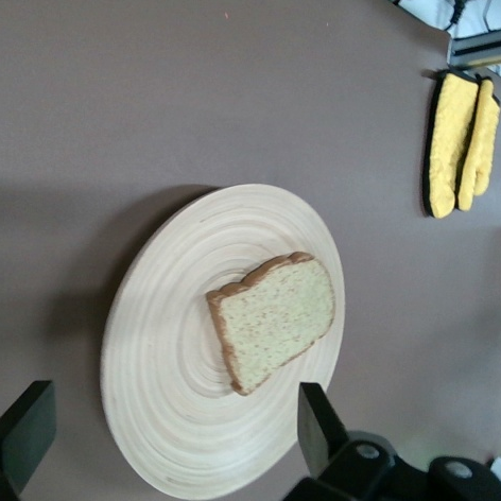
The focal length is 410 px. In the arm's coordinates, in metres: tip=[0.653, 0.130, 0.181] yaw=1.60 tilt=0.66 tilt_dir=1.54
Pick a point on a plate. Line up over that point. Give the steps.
Plate: pixel (197, 439)
Spot straight below the gripper: (39, 312)
Gap right in the picture ≈ 0.132 m
Gap up in the picture ≈ -0.147 m
Picture right, in the arm's axes = (cos(yaw), sin(yaw)) = (cos(1.60), sin(1.60)) = (-0.029, 1.000)
Picture up, in the arm's axes = (-sin(yaw), cos(yaw)) = (-1.000, -0.029)
Move = gap right × picture right + gap up × picture up = 0.132 × (-0.029, 1.000) + (-0.147) × (-1.000, -0.029) = (0.143, 0.136) m
Goal = tip + move = (0.653, 0.130) + (0.143, 0.136) = (0.796, 0.266) m
Length of the move = √(0.143² + 0.136²) = 0.197 m
Lined up already (within 0.02 m)? 0.197 ≥ 0.02, so no
